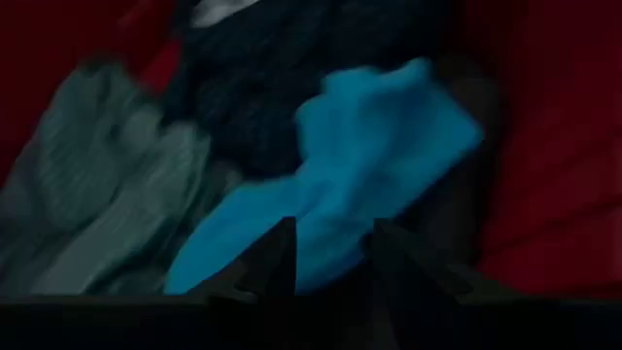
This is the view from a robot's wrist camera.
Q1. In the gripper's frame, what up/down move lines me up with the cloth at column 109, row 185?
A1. Down by 3.6 centimetres.

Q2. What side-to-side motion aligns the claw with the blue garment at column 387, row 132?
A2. Right by 3.0 centimetres.

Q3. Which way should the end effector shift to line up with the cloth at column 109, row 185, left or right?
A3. Left.

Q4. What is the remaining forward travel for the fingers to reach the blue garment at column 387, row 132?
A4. 7.5 centimetres.

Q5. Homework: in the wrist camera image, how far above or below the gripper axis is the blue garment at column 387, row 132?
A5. Up by 2.0 centimetres.

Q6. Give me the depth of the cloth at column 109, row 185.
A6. 25.3 centimetres.

